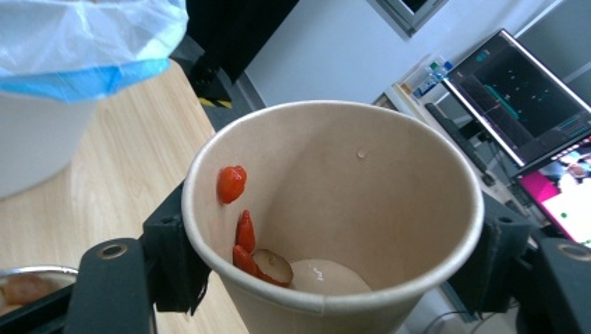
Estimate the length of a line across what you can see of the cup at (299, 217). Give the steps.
Physical size ≈ 6.6 cm
Endpoints: (183, 217), (481, 217)
Size in the image = 481 - 183 = 298 px
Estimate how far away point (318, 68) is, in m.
1.585
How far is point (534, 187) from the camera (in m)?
1.378
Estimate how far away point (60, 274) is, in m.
0.194
